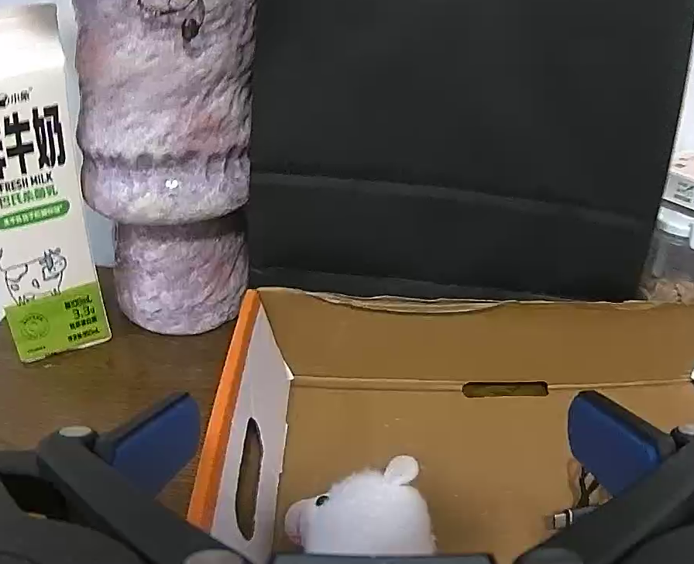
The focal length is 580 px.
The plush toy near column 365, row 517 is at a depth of 221 millimeters.
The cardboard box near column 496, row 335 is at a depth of 342 millimeters.
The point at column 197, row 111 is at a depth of 320 millimeters.
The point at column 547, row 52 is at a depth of 284 millimeters.
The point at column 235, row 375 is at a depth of 261 millimeters.
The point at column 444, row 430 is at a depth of 332 millimeters.
